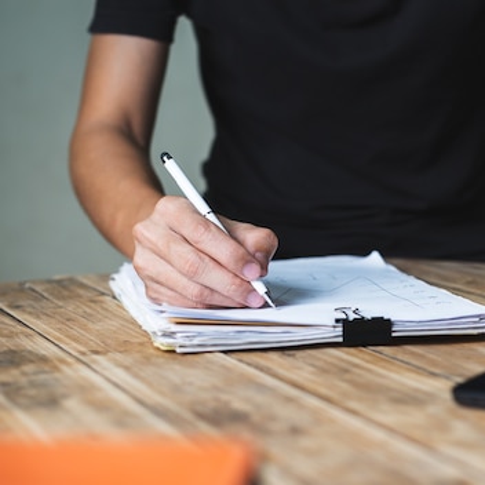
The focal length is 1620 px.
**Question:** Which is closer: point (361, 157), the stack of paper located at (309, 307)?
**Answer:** Closer: the stack of paper located at (309, 307)

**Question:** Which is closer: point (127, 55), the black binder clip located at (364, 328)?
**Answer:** Closer: the black binder clip located at (364, 328)

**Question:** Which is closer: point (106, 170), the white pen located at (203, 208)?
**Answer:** Closer: the white pen located at (203, 208)

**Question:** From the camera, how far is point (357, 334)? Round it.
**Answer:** Close to 102 centimeters.

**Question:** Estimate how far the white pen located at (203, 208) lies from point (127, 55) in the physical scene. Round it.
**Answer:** They're about 47 centimeters apart.

